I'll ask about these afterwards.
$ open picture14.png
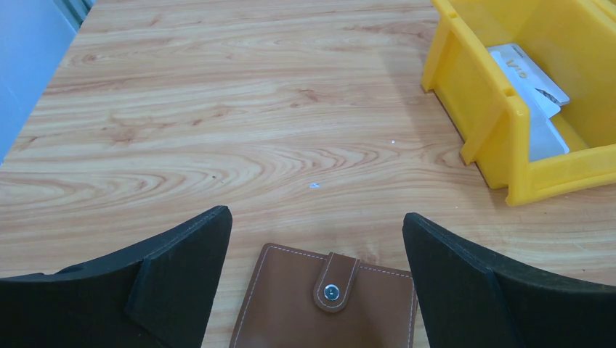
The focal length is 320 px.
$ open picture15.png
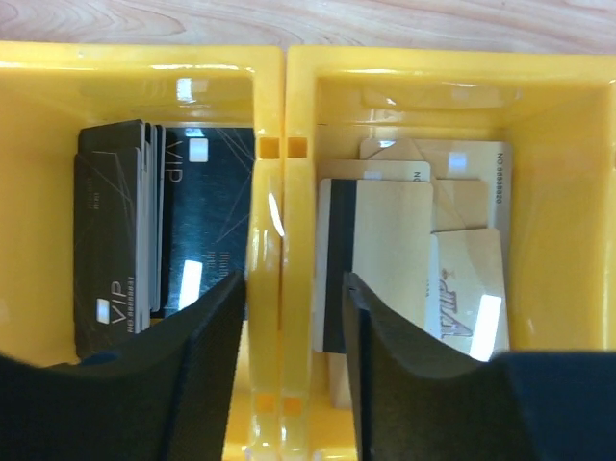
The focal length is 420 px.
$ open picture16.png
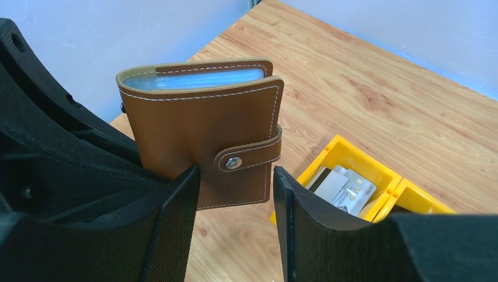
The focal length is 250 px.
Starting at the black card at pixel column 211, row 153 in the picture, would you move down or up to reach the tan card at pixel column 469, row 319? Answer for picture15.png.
down
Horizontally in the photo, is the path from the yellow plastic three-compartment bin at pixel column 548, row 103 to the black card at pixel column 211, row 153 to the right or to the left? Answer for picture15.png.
left
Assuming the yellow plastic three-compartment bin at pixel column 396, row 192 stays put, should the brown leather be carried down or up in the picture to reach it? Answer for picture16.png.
down
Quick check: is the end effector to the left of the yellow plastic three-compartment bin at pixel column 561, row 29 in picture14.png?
yes
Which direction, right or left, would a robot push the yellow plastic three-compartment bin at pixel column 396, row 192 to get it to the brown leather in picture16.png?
left
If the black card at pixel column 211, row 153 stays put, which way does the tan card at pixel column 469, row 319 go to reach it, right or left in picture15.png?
left
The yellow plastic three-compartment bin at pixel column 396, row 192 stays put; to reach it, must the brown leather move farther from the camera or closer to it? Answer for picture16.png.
farther
